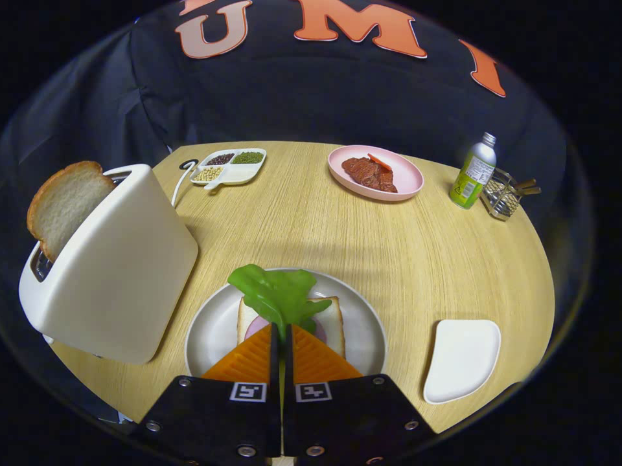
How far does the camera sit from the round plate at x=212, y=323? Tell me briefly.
The round plate at x=212, y=323 is at a depth of 18.8 centimetres.
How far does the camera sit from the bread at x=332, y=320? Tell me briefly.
The bread at x=332, y=320 is at a depth of 20.5 centimetres.
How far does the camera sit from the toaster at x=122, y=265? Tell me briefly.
The toaster at x=122, y=265 is at a depth of 12.4 centimetres.
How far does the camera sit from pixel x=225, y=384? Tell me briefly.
Pixel x=225, y=384 is at a depth of 5.8 centimetres.
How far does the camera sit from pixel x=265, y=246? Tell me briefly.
Pixel x=265, y=246 is at a depth of 29.3 centimetres.
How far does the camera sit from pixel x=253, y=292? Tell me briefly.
Pixel x=253, y=292 is at a depth of 15.8 centimetres.
